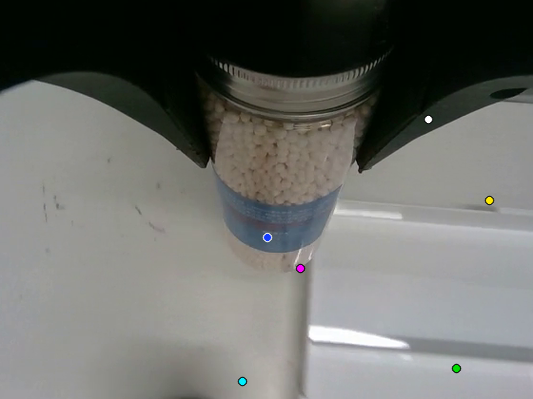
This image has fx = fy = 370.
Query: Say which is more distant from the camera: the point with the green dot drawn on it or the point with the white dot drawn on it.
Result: The point with the green dot drawn on it is more distant.
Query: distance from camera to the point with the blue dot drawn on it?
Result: Somewhere near 160 mm.
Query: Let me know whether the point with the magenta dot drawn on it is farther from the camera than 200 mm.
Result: Yes.
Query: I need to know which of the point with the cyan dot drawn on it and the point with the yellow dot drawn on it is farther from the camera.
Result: The more distant is the point with the yellow dot drawn on it.
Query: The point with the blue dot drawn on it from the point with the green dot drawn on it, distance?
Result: Straight line: 204 mm.
